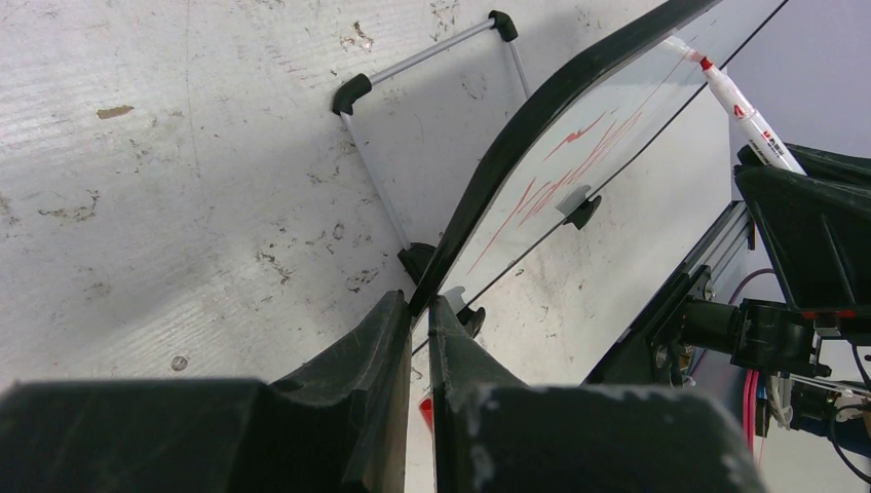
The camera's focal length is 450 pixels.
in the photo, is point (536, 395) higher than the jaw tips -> no
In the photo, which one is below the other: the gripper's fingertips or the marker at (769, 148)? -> the gripper's fingertips
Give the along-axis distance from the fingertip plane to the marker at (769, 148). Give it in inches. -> 3.1 in
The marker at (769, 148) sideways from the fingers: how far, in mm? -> right 154 mm
